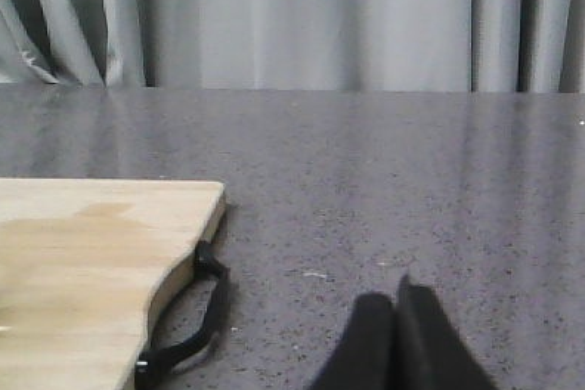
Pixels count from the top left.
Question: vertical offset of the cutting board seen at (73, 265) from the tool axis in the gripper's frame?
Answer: Shift 0.101 m down.

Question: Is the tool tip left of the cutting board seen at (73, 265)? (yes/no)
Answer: No.

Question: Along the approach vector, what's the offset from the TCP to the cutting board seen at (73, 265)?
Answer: Still 0.203 m.

